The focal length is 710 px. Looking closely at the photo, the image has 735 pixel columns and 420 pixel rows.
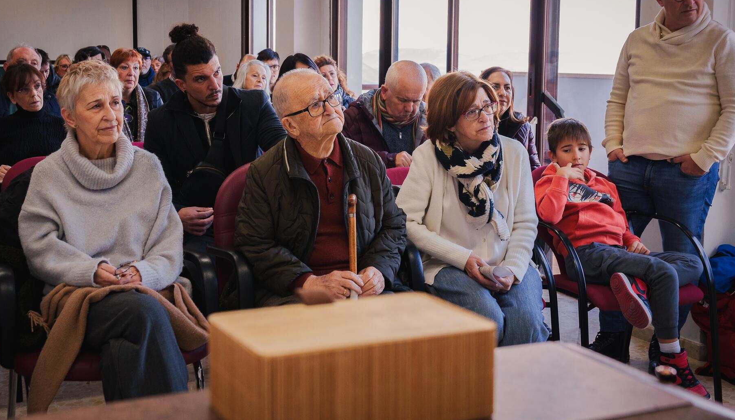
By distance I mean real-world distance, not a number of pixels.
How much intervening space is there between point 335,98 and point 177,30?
187cm

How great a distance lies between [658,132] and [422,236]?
48.0 inches

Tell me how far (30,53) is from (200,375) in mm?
4133

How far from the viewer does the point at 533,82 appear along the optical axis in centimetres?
465

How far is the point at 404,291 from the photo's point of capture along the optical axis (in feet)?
7.52

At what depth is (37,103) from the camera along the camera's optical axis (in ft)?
11.6

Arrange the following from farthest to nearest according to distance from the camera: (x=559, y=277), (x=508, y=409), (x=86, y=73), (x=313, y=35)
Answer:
1. (x=313, y=35)
2. (x=559, y=277)
3. (x=86, y=73)
4. (x=508, y=409)

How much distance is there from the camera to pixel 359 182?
2.29 m

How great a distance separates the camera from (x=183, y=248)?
2.34 meters

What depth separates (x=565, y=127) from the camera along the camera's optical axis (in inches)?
120

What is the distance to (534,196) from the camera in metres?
2.66

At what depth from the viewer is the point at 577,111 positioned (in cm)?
461

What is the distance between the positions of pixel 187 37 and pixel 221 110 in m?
0.41

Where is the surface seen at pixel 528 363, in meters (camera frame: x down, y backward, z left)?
(0.22, -1.02, -0.23)

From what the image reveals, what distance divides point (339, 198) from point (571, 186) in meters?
1.10

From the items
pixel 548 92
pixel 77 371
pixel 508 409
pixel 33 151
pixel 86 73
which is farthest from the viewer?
pixel 548 92

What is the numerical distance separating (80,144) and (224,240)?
0.55 metres

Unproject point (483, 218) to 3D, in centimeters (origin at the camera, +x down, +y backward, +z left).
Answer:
(3, -248, -41)

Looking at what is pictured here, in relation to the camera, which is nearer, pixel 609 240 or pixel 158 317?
pixel 158 317

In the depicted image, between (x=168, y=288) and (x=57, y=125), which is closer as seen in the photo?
(x=168, y=288)

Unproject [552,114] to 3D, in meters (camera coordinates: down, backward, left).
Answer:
(-0.64, -4.67, -1.22)

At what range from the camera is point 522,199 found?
260 centimetres

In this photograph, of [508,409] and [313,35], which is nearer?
[508,409]
